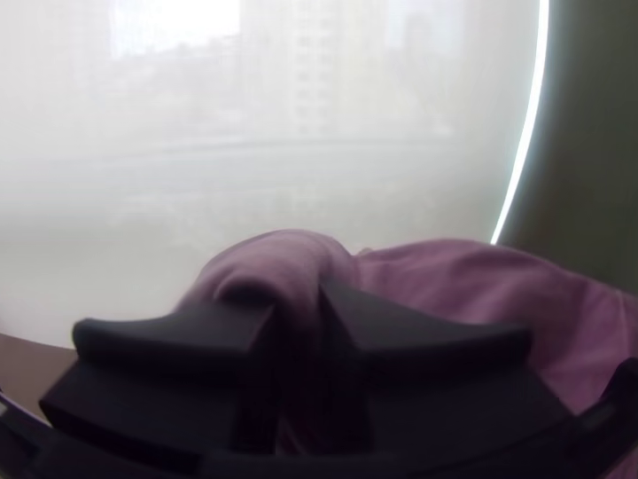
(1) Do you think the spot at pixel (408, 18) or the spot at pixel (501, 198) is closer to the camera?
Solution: The nearer one is the spot at pixel (408, 18).
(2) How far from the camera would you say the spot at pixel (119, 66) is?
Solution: The spot at pixel (119, 66) sits about 27.3 centimeters away.
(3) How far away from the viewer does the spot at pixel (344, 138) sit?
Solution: I'd estimate 39.4 centimeters.
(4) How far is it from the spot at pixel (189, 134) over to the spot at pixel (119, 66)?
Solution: My estimate is 13.5 centimeters.
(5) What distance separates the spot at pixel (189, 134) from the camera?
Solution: It's 34.8 centimeters away.
